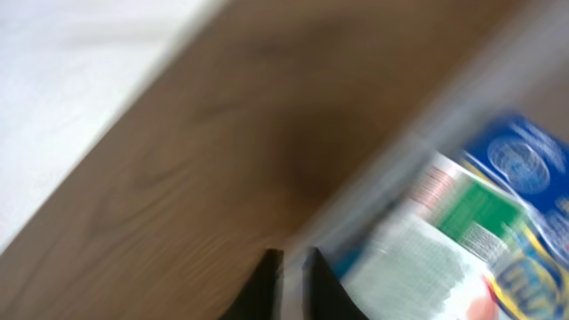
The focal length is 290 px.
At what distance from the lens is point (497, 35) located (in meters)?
0.22

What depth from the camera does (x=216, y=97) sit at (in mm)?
328

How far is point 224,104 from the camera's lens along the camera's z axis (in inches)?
12.66

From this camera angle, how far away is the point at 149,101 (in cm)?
36.8

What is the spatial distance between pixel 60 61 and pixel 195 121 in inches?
5.54

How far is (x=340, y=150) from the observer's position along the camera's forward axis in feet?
0.84

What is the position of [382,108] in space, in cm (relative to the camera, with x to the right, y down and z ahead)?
(8.4, -4.6, 25.0)

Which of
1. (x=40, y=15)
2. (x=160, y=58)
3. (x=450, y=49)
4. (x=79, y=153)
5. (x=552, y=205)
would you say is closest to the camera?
(x=552, y=205)

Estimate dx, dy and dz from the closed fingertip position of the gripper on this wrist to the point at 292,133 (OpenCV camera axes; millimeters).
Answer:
(7, -60, 183)

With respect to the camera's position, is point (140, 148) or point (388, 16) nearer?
point (388, 16)

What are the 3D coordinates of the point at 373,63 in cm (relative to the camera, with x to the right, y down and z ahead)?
(8.0, -8.9, 26.2)

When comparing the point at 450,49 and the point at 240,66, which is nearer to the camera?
the point at 450,49

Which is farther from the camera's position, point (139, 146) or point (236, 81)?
point (139, 146)

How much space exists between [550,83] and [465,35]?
70 mm

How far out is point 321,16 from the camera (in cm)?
29.3

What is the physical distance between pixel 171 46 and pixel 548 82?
0.36m

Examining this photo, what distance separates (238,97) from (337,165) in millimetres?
137

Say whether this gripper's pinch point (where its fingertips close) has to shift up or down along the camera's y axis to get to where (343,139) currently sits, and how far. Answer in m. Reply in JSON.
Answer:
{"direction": "up", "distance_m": 0.054}

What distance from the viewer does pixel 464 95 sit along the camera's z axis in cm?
22.2

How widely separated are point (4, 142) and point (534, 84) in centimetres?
50.0

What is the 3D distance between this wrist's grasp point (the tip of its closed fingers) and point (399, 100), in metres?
0.20

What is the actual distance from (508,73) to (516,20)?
0.144ft

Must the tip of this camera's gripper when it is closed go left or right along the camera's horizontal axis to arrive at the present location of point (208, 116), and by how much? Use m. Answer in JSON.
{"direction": "left", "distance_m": 0.087}

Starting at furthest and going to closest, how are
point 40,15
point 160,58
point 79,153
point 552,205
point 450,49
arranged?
point 79,153 → point 160,58 → point 40,15 → point 450,49 → point 552,205

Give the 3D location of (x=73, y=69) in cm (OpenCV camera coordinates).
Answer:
(-22.4, -9.6, 30.0)

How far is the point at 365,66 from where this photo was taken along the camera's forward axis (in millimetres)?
265

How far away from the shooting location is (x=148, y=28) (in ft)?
1.02
